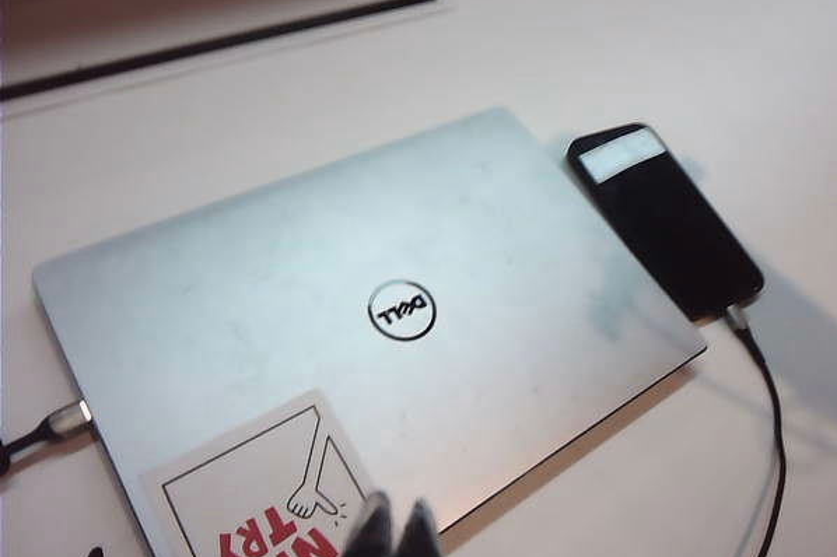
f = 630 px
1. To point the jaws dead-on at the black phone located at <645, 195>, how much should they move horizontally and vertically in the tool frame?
right 142 mm, down 96 mm
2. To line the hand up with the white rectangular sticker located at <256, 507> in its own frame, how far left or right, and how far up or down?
left 87 mm, down 160 mm
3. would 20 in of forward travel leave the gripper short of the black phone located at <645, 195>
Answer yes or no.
no
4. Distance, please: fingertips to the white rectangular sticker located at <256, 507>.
~231 mm
